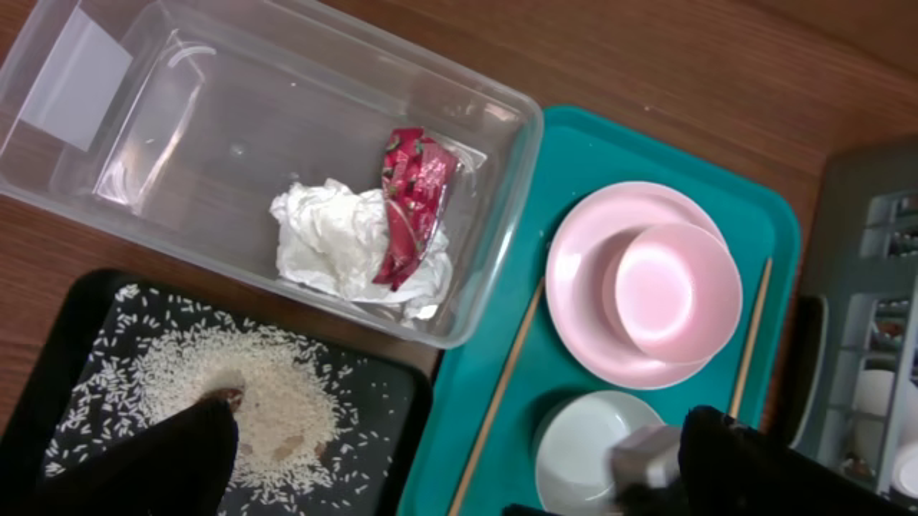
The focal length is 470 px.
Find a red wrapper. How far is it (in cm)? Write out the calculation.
Position in the image: (419, 164)
Endpoints: (380, 282), (428, 138)
Apparent span = √((428 − 380)² + (282 − 138)²) = 152 px
Actual span ≈ 12.1 cm
Distance = focal length × actual span ÷ apparent span = 470 × 12.1 ÷ 152 = 37.4 cm
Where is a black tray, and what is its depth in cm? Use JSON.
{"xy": [88, 314], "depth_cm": 35.2}
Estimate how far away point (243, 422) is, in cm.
36.2
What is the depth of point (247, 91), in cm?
38.7
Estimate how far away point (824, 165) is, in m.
0.492
